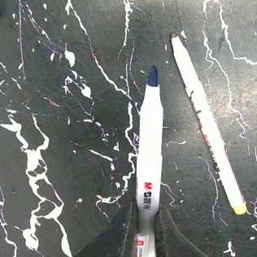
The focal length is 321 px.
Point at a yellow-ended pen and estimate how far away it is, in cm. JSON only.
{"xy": [209, 127], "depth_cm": 20.6}
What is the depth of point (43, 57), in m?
0.194
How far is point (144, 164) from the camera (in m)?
0.124
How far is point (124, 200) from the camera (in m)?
0.237
